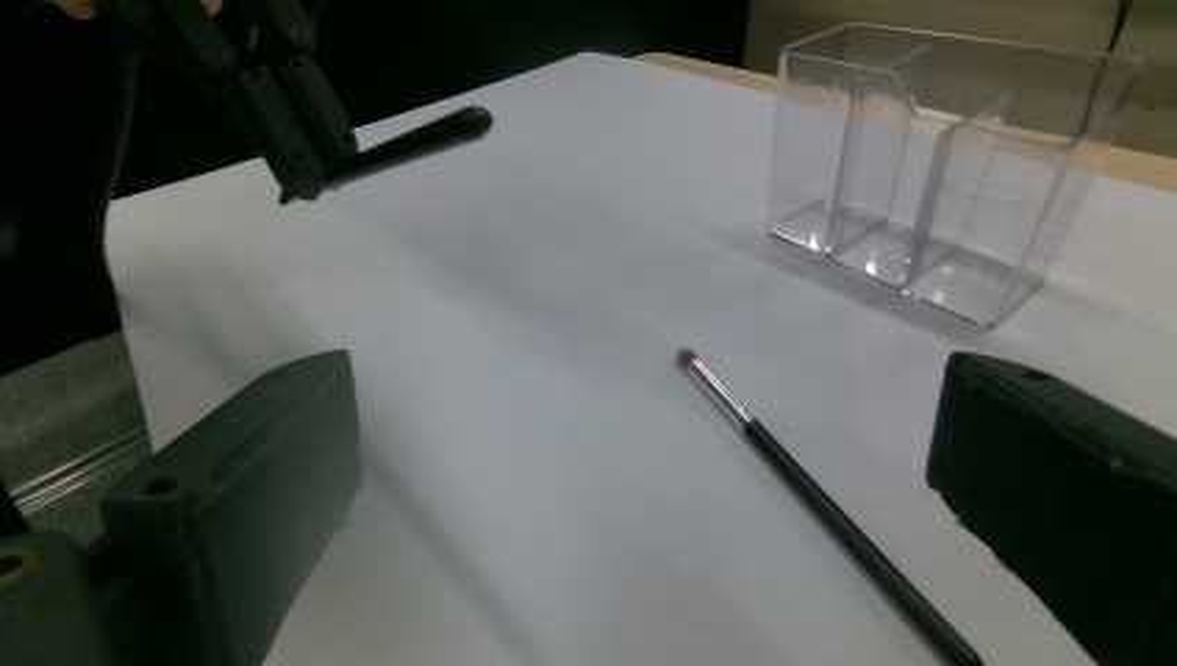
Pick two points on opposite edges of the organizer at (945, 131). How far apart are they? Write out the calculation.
Real size ≈ 12.1 cm
Edge pixels: (933, 303), (966, 36)
Size in the image = √((966 − 933)² + (303 − 36)²) = 269 px
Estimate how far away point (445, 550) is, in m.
0.208
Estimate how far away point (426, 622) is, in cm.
18.9
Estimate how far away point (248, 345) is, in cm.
31.2
